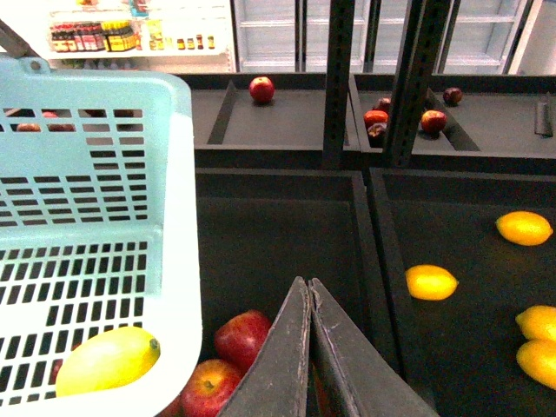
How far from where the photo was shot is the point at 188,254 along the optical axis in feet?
0.652

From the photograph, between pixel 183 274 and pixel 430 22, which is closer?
pixel 183 274

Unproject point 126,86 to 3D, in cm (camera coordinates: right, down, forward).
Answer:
(-13.5, -11.3, 30.6)

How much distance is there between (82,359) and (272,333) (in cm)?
24.9

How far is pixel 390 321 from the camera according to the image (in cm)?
49.6

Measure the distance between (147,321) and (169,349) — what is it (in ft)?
0.640

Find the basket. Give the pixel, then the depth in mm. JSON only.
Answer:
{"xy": [177, 217], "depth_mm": 216}

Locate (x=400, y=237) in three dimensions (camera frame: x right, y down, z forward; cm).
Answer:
(24.7, 5.1, 70.2)

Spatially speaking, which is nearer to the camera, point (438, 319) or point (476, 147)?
point (438, 319)

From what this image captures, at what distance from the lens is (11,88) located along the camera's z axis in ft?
0.945

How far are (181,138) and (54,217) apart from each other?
0.219m

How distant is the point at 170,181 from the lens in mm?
238

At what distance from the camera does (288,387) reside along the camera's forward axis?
2.40 inches

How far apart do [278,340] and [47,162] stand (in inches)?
13.99

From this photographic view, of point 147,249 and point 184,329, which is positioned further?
point 147,249

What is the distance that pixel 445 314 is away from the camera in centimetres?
55.1

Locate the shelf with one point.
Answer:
(278, 121)

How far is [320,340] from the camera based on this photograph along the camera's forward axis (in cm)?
7.9

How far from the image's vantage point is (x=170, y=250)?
201 mm
